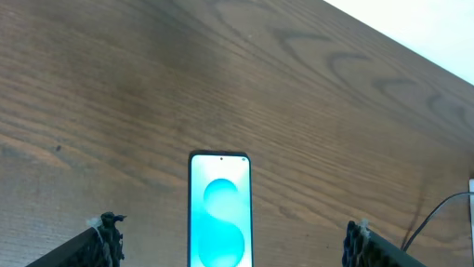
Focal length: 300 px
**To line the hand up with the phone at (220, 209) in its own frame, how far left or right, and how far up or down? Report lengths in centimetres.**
1.6 cm left; 15.1 cm down.

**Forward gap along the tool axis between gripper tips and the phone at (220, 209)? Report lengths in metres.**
About 0.197 m.

